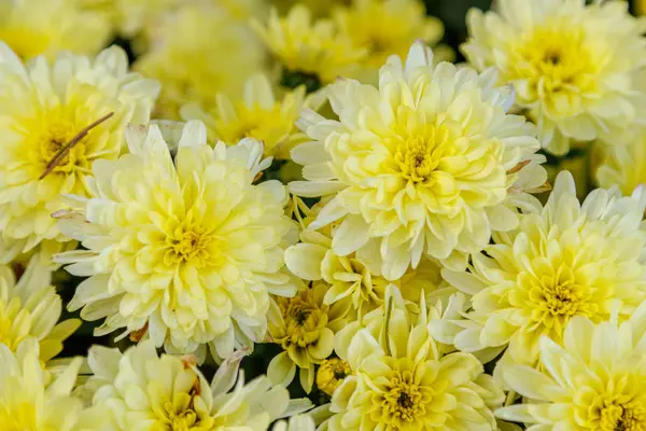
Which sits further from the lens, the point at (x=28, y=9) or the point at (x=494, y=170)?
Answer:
point at (x=28, y=9)
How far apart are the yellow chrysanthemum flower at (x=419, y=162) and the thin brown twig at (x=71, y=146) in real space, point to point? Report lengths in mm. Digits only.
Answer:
84
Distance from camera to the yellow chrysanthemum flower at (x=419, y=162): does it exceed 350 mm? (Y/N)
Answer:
N
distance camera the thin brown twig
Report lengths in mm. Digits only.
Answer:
279
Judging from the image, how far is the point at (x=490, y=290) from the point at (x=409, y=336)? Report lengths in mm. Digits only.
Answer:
21
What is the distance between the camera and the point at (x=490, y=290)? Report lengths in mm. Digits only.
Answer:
261
